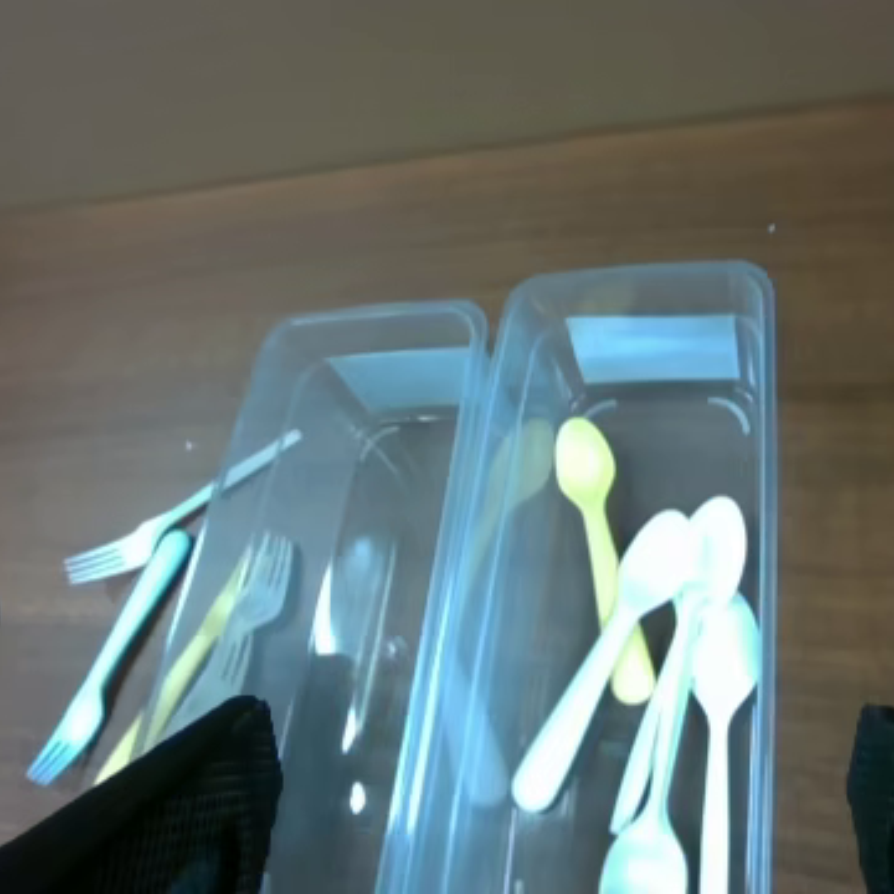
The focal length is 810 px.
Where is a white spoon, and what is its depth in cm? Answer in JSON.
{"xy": [659, 557], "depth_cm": 40.2}
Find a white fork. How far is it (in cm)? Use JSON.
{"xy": [75, 733], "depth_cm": 46.6}
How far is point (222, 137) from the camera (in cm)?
64.3
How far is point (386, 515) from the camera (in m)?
0.485
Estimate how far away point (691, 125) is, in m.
0.575
